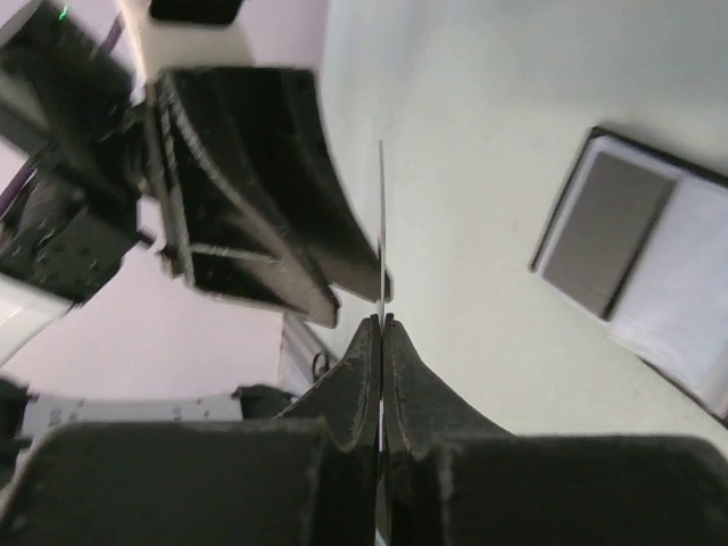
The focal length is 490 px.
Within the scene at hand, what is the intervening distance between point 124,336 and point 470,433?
820 mm

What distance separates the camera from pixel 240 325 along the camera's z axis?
0.868 metres

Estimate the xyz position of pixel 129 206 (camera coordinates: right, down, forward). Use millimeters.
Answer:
(-144, -41, 307)

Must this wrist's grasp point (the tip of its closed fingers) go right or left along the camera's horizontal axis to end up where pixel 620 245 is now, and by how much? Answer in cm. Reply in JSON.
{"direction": "right", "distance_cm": 13.7}

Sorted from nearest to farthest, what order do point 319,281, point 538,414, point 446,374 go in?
point 319,281 < point 538,414 < point 446,374

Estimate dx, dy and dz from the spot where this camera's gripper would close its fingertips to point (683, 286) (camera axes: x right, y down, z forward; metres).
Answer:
(0.154, -0.010, 0.086)

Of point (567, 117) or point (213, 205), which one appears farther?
point (567, 117)

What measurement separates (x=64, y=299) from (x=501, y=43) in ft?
1.192

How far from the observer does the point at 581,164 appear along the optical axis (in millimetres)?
292

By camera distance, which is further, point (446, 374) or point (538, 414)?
point (446, 374)

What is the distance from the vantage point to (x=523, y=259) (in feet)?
1.165

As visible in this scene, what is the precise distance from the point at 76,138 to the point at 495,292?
11.56 inches

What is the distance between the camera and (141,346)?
31.58 inches

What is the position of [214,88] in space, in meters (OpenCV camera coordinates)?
(-0.063, -0.078, 0.210)

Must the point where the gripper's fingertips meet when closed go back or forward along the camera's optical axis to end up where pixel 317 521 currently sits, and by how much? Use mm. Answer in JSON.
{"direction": "back", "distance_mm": 117}

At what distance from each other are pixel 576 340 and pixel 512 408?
0.270 feet

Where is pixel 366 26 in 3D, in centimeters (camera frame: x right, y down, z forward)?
(0.4, -30.3, 60.2)

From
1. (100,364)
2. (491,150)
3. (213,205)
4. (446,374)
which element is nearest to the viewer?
(213,205)

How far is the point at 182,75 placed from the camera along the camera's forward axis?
0.203 meters

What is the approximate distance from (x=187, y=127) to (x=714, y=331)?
0.832 ft

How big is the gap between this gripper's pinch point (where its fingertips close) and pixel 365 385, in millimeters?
57

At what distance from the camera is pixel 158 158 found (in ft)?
0.726

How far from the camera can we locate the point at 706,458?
0.031 metres

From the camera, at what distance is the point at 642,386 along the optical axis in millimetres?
268

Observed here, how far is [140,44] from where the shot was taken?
0.209 meters

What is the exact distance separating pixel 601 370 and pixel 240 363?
703 millimetres

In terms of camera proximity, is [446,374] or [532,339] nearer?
[532,339]
